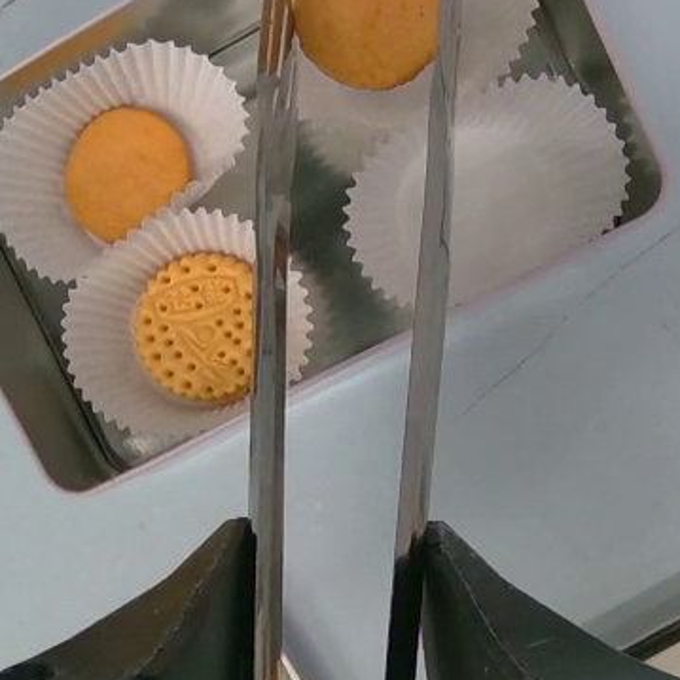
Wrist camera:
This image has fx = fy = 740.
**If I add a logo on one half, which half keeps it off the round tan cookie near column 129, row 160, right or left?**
right

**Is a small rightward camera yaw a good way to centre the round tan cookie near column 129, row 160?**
no

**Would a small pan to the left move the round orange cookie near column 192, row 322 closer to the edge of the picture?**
no

